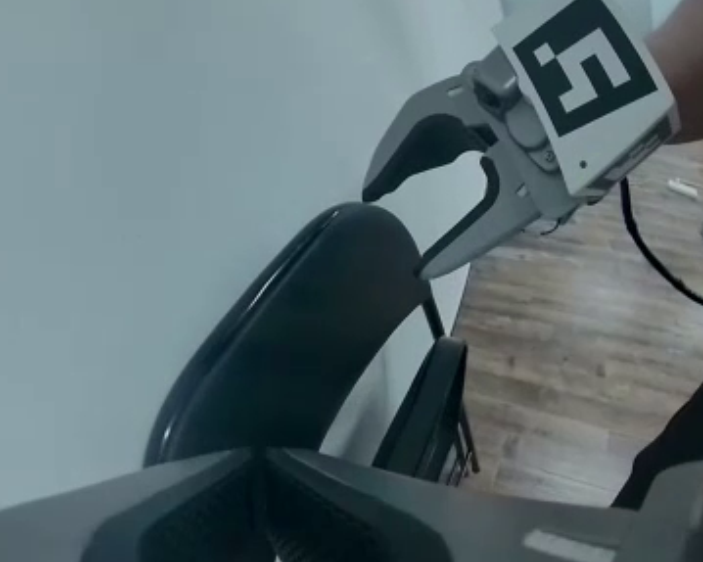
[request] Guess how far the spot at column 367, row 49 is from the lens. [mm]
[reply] Its depth is about 370 millimetres.
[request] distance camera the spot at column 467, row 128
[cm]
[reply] Its depth is about 19.7 centimetres.
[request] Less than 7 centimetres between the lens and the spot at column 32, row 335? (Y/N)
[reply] N
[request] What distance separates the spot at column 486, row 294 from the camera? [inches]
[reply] Looks like 52.4 inches.
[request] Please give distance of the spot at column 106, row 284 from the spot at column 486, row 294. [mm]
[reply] Best guess: 1410 millimetres.
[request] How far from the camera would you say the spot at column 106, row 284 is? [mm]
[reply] The depth is 126 millimetres.
